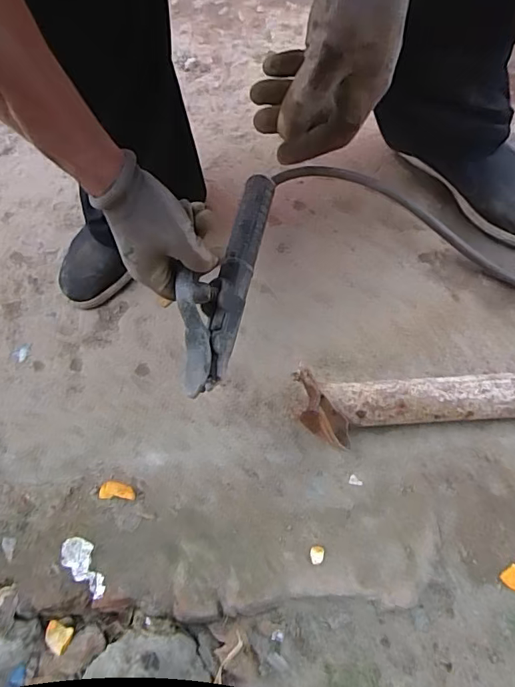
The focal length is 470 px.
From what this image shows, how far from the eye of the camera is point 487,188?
0.598 m

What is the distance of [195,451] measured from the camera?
56.2 centimetres

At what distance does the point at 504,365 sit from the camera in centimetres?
55.5

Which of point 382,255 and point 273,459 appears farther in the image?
point 382,255

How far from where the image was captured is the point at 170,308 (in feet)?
2.091

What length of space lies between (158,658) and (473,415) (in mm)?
407

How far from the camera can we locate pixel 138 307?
649 millimetres

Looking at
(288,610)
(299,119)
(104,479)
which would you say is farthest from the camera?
(104,479)

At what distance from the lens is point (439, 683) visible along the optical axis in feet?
1.505

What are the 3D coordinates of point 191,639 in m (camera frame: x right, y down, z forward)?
(-0.071, 0.316, 0.506)

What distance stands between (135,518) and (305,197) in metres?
0.477

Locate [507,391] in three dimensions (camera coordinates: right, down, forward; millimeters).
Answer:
(259, 50, 490)

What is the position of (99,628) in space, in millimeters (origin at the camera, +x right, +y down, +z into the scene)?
(-178, 320, 531)

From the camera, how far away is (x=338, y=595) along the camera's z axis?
483mm

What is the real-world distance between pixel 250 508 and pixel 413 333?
0.284m

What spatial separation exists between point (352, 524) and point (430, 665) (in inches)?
5.80

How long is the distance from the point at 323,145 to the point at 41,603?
54.4cm

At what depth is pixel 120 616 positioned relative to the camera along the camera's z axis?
52.3 centimetres

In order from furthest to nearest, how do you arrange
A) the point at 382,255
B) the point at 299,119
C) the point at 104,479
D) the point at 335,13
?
1. the point at 382,255
2. the point at 104,479
3. the point at 299,119
4. the point at 335,13

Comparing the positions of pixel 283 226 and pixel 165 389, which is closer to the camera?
pixel 165 389

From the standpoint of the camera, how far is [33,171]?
774 millimetres

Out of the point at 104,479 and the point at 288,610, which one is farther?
the point at 104,479

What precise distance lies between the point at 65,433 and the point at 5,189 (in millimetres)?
439
